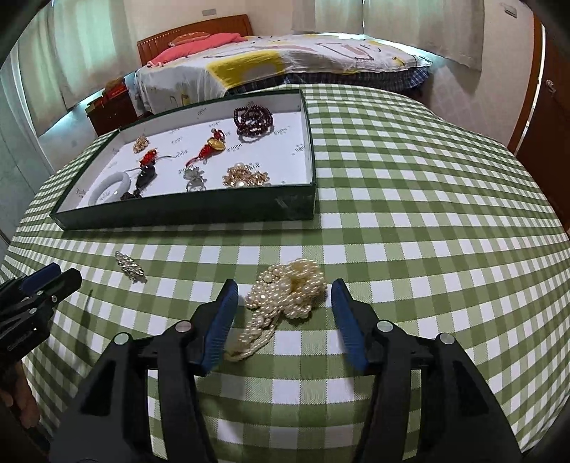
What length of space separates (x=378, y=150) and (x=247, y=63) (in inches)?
18.16

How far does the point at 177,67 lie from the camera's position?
0.53m

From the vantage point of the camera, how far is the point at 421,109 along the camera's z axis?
35.1cm

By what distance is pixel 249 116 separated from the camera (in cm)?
25.3

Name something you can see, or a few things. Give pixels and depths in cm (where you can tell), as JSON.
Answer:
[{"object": "green checked cloth", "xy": [427, 213], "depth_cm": 15.8}, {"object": "pearl necklace", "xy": [289, 292]}]

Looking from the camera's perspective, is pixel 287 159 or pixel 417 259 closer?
pixel 417 259

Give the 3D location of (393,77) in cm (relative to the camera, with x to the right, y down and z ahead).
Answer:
(53.9, -76.5, 80.4)

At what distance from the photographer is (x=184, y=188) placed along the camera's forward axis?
19.6 cm

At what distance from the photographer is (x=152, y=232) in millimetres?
167

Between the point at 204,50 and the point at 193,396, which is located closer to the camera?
the point at 193,396

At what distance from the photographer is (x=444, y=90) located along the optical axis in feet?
3.14

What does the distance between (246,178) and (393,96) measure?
1.393 ft

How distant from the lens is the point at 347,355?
103 mm

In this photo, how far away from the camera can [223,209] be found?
15.3 cm

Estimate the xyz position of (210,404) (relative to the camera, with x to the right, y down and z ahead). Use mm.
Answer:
(-41, 97, 88)

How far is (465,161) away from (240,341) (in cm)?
31.8

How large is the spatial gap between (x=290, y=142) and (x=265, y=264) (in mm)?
147

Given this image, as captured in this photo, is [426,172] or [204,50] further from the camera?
[204,50]
